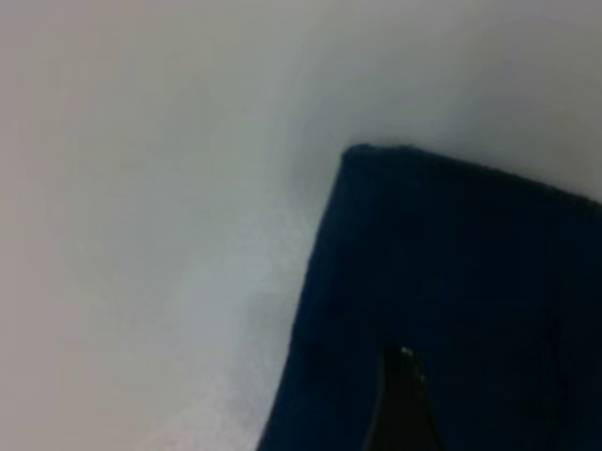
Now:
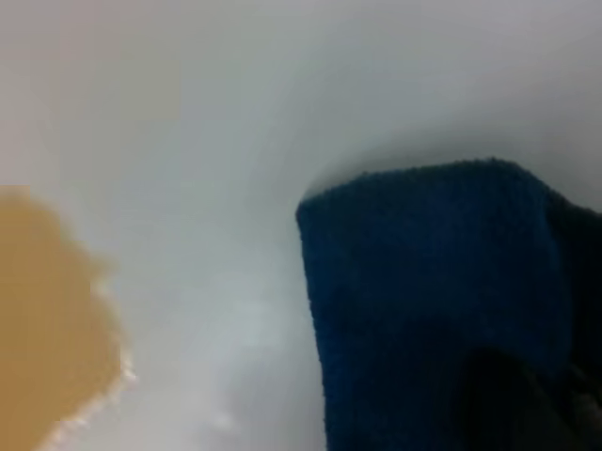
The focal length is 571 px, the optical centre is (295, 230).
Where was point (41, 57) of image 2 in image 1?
out of view
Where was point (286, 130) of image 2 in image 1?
out of view
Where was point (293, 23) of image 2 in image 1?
out of view
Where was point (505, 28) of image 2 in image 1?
out of view
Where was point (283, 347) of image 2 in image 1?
out of view
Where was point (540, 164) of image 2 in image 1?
out of view
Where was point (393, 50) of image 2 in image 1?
out of view
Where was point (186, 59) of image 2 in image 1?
out of view
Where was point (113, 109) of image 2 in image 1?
out of view
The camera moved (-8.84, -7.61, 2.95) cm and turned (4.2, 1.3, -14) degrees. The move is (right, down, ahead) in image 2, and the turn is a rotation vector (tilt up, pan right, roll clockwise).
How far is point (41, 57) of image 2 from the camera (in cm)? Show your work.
Same point in image 1: out of view, so can't triangulate
Depth: about 14.0 cm
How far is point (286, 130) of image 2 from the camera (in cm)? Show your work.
Same point in image 1: out of view, so can't triangulate
Depth: about 14.1 cm
